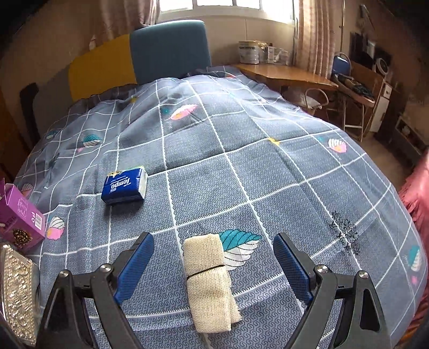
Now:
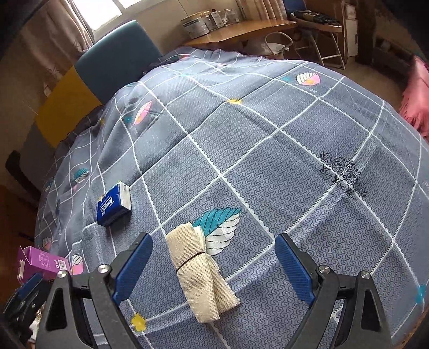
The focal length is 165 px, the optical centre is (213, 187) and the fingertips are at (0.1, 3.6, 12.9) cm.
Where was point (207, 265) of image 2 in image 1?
[226, 278]
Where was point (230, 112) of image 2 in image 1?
[270, 150]
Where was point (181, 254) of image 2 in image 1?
[202, 261]
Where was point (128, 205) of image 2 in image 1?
[143, 193]
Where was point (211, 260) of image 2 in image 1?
[228, 275]
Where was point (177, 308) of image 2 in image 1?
[171, 313]
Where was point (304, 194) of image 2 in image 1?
[314, 240]
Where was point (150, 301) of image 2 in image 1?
[139, 299]
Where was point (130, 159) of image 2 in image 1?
[157, 149]
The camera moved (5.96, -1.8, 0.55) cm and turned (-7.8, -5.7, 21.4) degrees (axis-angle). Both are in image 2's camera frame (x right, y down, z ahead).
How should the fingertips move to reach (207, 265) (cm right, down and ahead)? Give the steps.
In image 1: (226, 278)
Lens distortion: too large to triangulate
Depth by eye ≈ 14.0 cm
Right of the camera ≈ -0.5 cm
Down from the camera ≈ 7.2 cm
From the fingertips = (right, down, depth) - fingertips = (-0.5, 7.2, 14.0) - (0.1, 3.6, 12.9) = (-0.6, 3.6, 1.1) cm
Would closing now pinch that exact spot? no
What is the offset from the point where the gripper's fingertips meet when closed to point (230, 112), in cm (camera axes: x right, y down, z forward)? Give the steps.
In image 1: (270, 150)
Lens distortion: small
Corrected for the turn = (270, 150) rotated by (7.8, 5.7, -21.4) degrees = (268, 101)
Disparity in x = 268 - 230 = 38 px
Pixels from centre = 268 - 213 = 55 px
Depth = (focal length · move right - pixels from centre · move ahead) / disparity = (165 · 5.96 - 55 · 0.55) / 38 = (983.4 - 30.25) / 38 = 953.15 / 38 = 25.1 cm
Right of the camera ≈ 2.9 cm
Down from the camera ≈ -12.3 cm
From the fingertips = (right, down, depth) - fingertips = (2.9, -12.3, 25.1) - (0.1, 3.6, 12.9) = (2.8, -15.9, 12.2) cm
Would closing now pinch that exact spot? no
